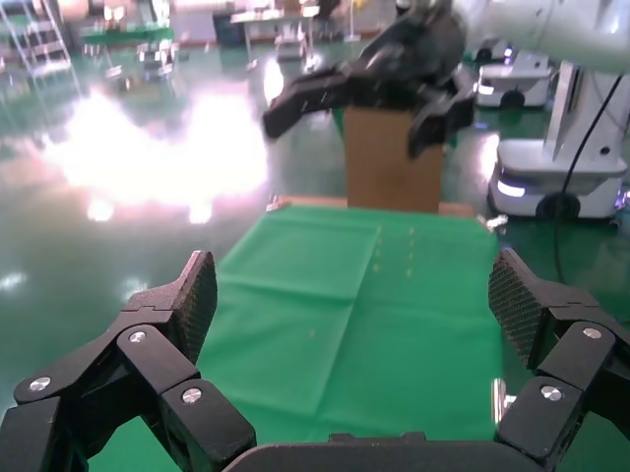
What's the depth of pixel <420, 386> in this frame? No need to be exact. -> Maybe 2 feet.
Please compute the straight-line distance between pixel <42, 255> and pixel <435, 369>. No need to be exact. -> roughly 7 feet
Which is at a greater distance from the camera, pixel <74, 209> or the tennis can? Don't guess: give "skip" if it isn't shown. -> skip
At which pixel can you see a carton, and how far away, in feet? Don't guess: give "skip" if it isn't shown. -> <389, 158>, 6 feet
